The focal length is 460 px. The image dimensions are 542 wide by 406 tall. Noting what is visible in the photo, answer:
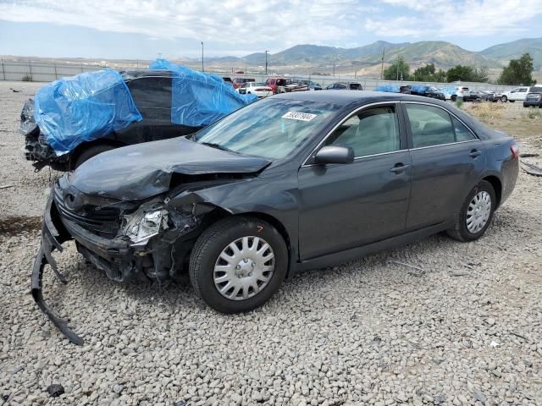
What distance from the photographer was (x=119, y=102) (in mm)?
7230

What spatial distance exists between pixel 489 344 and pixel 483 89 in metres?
65.5

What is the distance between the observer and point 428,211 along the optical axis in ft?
14.2

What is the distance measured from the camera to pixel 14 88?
113 feet

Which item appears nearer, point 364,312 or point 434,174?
point 364,312

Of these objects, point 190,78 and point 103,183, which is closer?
point 103,183

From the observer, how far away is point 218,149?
3957 millimetres

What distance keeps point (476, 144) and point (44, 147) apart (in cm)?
569

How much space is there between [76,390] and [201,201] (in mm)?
1345

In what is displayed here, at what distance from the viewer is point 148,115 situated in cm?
752

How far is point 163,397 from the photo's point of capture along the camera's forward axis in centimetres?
261

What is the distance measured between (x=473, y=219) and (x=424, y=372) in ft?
8.05

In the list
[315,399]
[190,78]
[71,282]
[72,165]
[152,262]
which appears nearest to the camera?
[315,399]

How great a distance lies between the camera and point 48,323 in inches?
128

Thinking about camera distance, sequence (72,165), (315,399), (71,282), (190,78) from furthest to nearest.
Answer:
(190,78)
(72,165)
(71,282)
(315,399)

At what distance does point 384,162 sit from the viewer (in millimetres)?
3920

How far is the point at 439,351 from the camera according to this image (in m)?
3.09

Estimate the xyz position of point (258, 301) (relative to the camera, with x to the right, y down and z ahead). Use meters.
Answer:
(-0.09, 0.74, 3.44)

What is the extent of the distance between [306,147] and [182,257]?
1.26 m

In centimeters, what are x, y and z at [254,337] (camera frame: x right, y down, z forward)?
(-11, 93, 318)

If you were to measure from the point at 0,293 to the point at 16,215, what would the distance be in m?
2.19

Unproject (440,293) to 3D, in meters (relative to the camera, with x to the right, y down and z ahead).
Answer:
(1.43, 0.76, 3.87)
